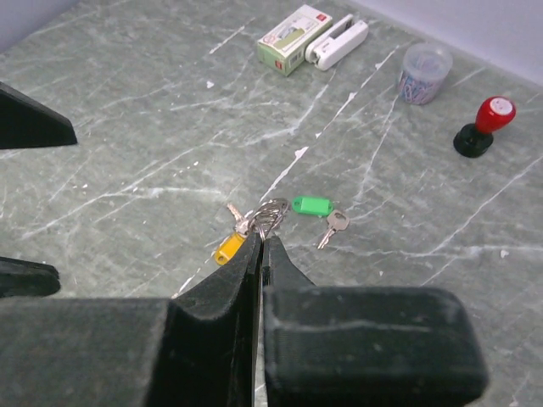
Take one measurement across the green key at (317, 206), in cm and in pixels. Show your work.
True size ≈ 4.9 cm
Endpoints: (292, 204), (332, 208)
Size in the image = sqrt((332 - 292)^2 + (208 - 204)^2) = 40 px
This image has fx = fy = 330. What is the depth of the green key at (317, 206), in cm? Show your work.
Depth = focal length * true size / size in the image = 330 * 4.9 / 40 = 40.4 cm
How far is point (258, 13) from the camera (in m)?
0.556
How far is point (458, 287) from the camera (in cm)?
35.6
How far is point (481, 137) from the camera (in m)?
0.403
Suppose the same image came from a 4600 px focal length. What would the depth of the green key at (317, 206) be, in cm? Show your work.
Depth = focal length * true size / size in the image = 4600 * 4.9 / 40 = 563.5 cm
